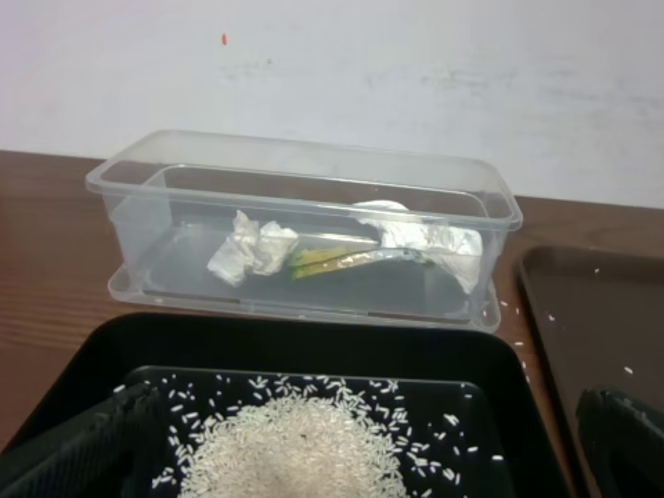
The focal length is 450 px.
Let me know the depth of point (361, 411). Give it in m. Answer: ~0.291 m
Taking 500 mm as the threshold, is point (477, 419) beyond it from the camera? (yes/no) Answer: No
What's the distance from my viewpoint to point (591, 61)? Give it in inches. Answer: ~20.4 in
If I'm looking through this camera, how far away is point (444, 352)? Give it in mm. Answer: ~303 mm
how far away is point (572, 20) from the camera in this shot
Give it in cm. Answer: ~49.8 cm
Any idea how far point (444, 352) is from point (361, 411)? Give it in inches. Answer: ~2.7 in
